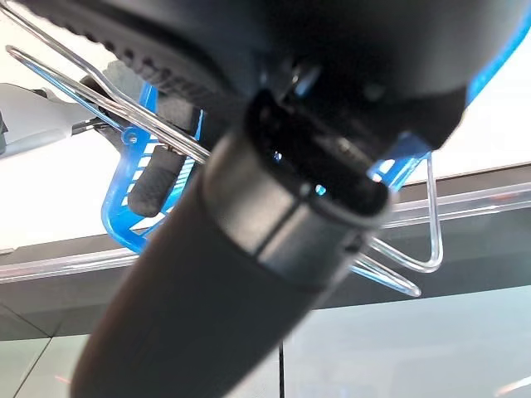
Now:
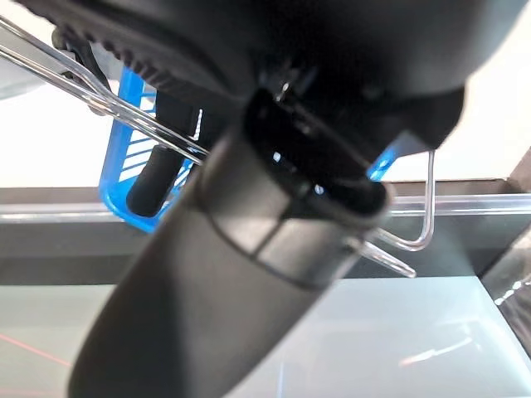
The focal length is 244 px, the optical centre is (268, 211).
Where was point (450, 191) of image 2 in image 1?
[525, 182]
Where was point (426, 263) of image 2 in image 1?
[509, 272]
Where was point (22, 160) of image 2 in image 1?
[66, 214]
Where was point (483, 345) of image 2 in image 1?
out of view
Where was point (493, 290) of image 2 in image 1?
out of view
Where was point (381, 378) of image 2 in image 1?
out of view
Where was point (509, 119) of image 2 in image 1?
out of view
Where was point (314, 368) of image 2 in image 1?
out of view
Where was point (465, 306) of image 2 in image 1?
out of view
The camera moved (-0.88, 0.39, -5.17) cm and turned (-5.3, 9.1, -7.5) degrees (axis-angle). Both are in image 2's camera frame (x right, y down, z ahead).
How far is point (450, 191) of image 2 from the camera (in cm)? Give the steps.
Same point in image 1: (525, 182)
Lens distortion: too large to triangulate
Depth ≈ 60.5 cm
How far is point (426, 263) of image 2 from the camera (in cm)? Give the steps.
Same point in image 1: (509, 272)
Lens distortion: small
With the camera's turn undone = (509, 272) rotated by (5.3, -9.1, 7.5) degrees = (432, 267)
Disparity in x = 432 - 426 = 6 px, too small to triangulate
Depth ≈ 70.2 cm
